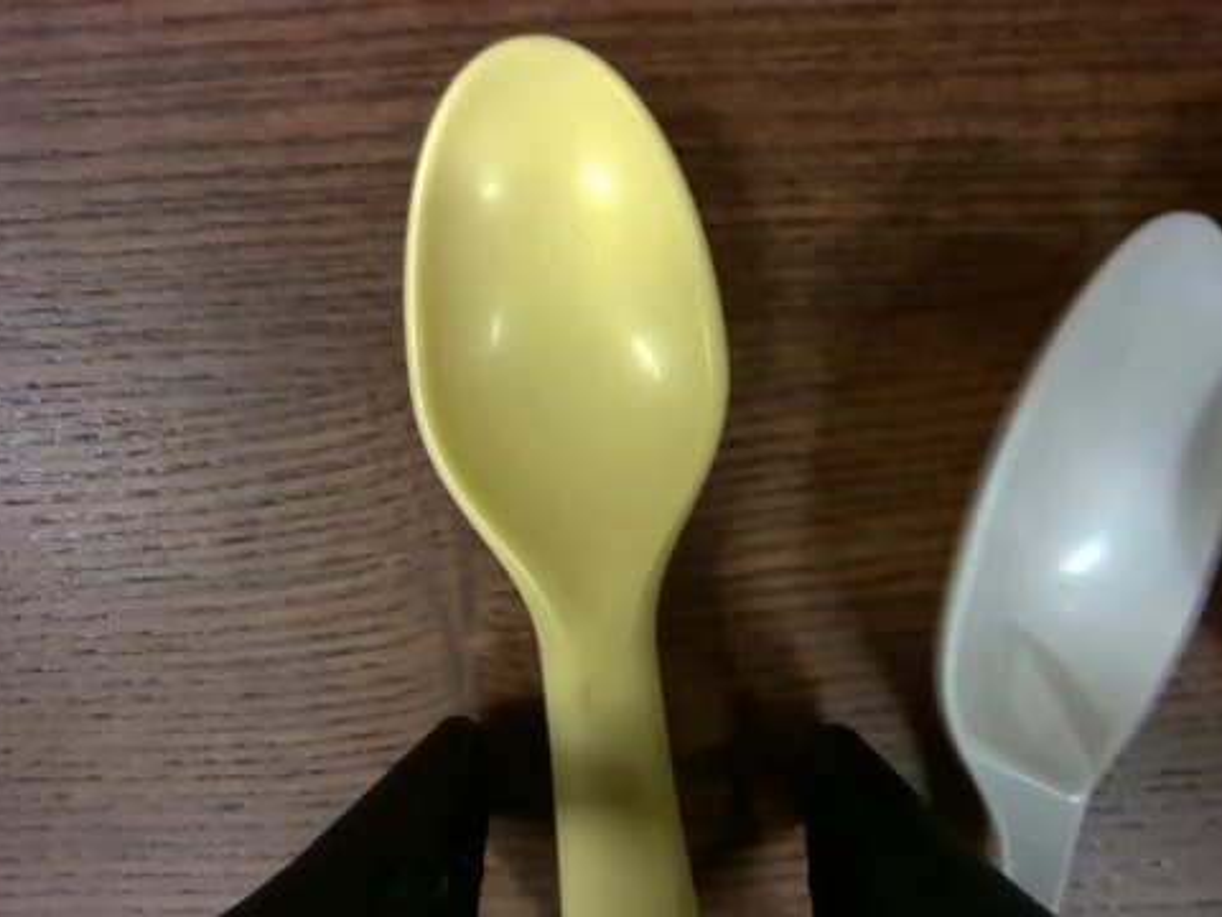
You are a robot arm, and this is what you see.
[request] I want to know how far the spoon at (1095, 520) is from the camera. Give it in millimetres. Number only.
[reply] 90
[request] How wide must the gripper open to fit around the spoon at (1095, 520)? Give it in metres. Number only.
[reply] 0.027
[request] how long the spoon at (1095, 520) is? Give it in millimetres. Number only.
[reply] 76
